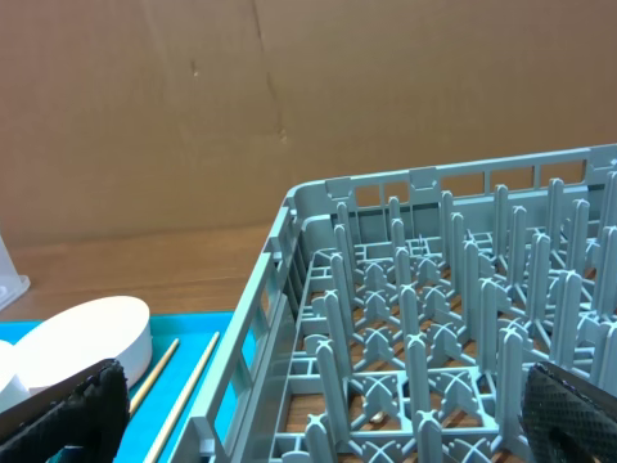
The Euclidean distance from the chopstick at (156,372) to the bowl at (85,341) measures 6.8 cm.
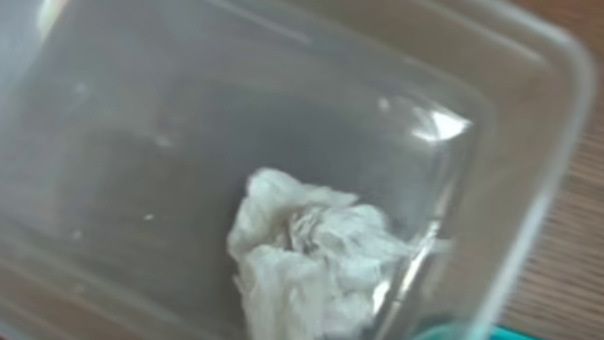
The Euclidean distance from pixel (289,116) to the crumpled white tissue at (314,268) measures 8.3 cm.
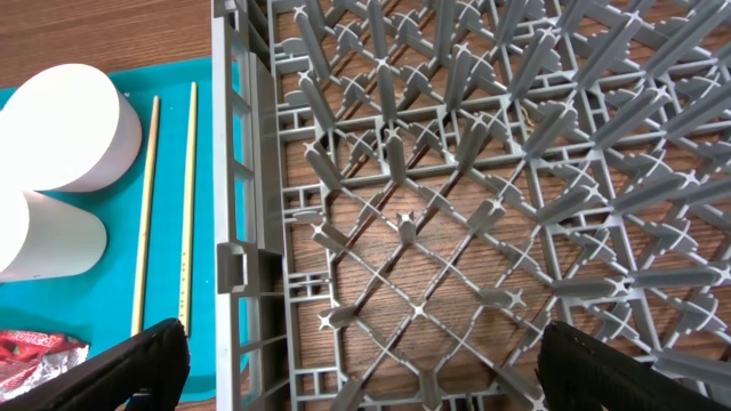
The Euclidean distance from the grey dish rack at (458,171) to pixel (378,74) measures 10.4 cm.
